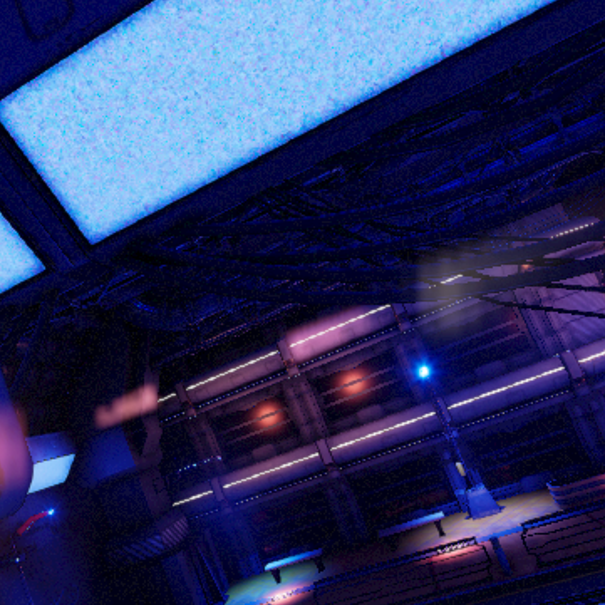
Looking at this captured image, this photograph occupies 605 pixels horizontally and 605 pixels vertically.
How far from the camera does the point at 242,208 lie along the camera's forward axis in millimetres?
8770

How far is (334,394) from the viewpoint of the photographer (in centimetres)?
2403

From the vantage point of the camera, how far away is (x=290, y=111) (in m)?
4.60

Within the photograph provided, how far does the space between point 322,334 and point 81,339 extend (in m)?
10.1

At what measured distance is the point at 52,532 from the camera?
18039 mm

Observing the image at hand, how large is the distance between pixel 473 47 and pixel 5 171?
376 cm

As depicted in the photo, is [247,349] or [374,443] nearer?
[374,443]

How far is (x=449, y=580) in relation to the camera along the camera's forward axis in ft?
52.0

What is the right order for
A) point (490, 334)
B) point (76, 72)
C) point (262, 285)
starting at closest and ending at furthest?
point (76, 72), point (262, 285), point (490, 334)

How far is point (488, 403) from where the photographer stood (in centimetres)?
2201

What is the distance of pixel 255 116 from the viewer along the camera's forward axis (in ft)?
15.0

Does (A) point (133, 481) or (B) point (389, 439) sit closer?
(A) point (133, 481)

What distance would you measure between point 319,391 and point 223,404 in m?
4.43

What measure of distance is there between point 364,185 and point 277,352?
956 centimetres

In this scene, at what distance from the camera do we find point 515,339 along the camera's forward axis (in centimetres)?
2350

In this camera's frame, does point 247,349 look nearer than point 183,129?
No

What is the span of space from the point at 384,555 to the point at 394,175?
13.9 m

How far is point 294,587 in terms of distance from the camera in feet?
63.9

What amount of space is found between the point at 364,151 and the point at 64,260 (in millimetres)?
3100

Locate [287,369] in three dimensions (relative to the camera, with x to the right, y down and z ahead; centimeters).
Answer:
(-79, 301, 2325)

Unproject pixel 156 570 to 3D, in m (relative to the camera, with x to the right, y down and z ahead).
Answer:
(-5.61, 10.36, 18.86)

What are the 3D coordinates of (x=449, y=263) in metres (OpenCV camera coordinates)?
(1.10, -0.26, 4.54)

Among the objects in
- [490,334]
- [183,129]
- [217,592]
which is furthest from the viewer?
[490,334]
